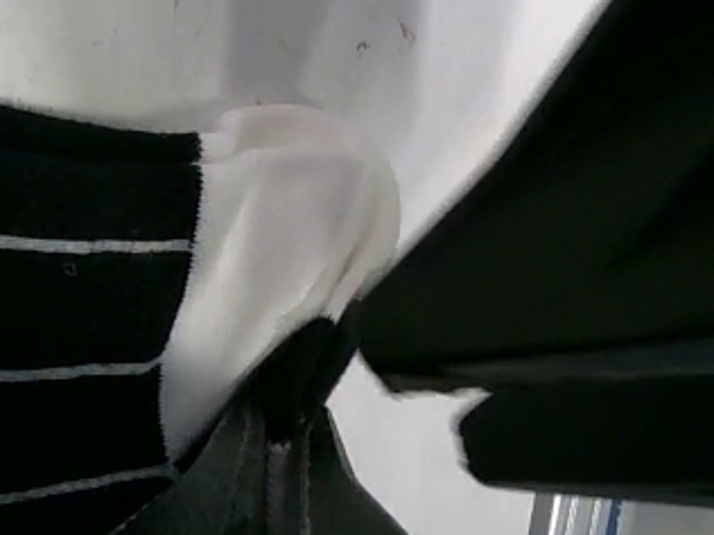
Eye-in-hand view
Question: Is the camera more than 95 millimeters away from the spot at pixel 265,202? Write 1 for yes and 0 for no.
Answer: 1

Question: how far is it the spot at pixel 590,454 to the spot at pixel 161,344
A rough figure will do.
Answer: 64 millimeters

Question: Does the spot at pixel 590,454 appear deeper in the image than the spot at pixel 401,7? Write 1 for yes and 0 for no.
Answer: 0

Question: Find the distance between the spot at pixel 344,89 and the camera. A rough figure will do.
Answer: 160 millimeters

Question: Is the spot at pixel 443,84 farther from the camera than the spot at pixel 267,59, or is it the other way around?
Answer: the spot at pixel 443,84

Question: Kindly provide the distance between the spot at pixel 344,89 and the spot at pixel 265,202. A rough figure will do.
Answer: 33 millimeters

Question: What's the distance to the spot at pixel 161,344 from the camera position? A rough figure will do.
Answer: 126 millimeters

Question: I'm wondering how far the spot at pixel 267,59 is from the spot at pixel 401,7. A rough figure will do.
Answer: 39 millimeters

